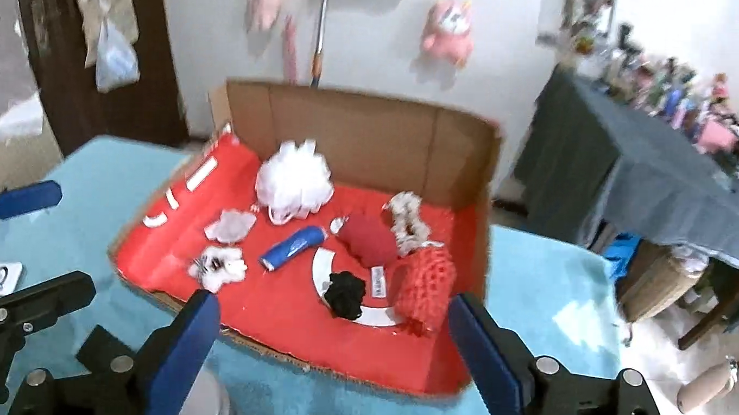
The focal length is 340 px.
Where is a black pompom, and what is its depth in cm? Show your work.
Pixel: (345, 293)
Endpoints: (327, 290), (362, 299)
Span in the image = sqrt((362 - 327)^2 + (299 - 290)^2) = 36 px
Physical span: about 3.4 cm
Depth = focal length * physical span / span in the image = 340 * 3.4 / 36 = 32.1 cm
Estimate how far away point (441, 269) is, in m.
0.29
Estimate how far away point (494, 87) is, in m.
1.14
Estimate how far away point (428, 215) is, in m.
0.41
